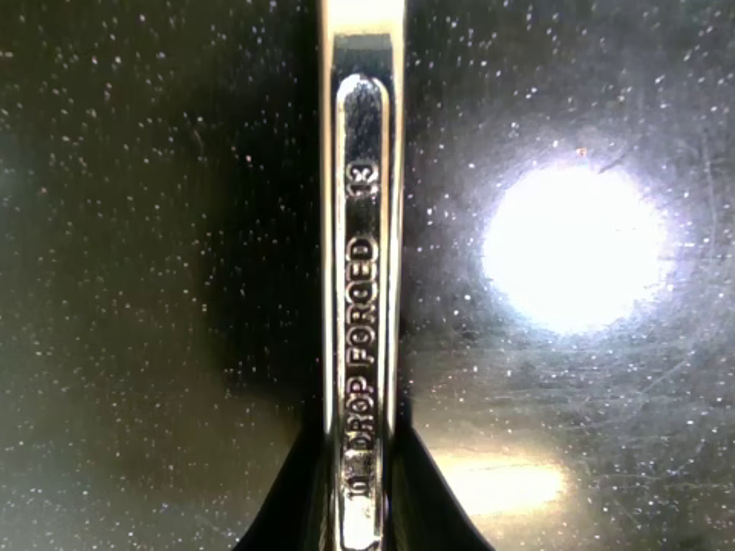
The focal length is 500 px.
Q1. How far is pixel (457, 135) away from the silver wrench at (363, 230)? Roughly is fine.
A1. ~2 centimetres

Q2. In this image, is the silver wrench at (363, 230) over 20 centimetres away from the camera? Yes or no?
A2. no

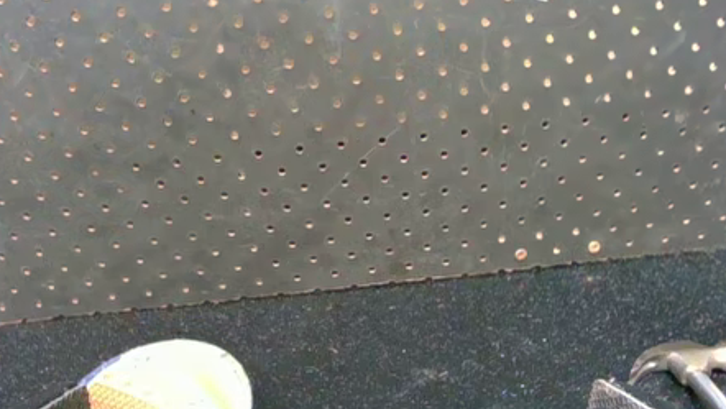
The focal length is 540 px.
Q3. How far is the hammer at (698, 368) away from pixel (73, 140)? Roughly is fine.
A3. ~37 centimetres

Q4. In this image, is pixel (97, 207) over 50 centimetres away from the camera? Yes or no?
A4. no

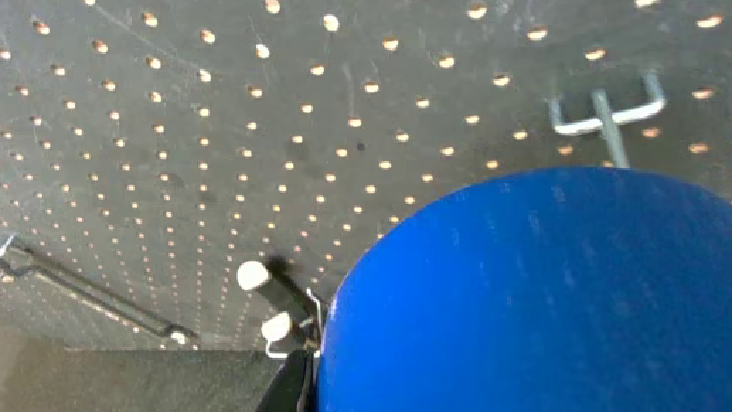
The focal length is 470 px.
Q5. How far is pixel (187, 21) away from the bare metal hook at (605, 109)? Roughly is fine.
A5. ~14 centimetres

Q6. In this image, is pixel (232, 402) over 30 centimetres away from the camera? Yes or no?
A6. yes

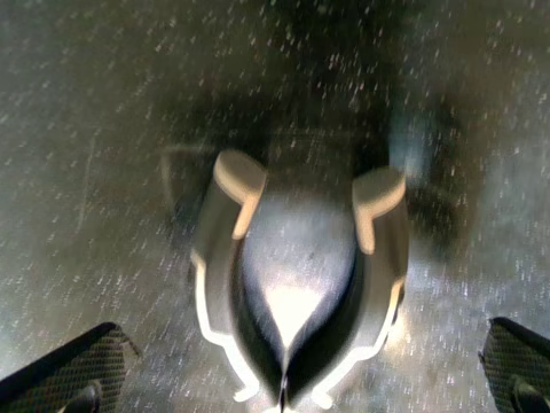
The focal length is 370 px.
Q7. How far is the pliers at (211, 270) away from pixel (293, 102)? Roughly is fine.
A7. ~5 centimetres

Q8. In this image, is the pliers at (211, 270) over 20 centimetres away from the camera? Yes or no?
A8. no

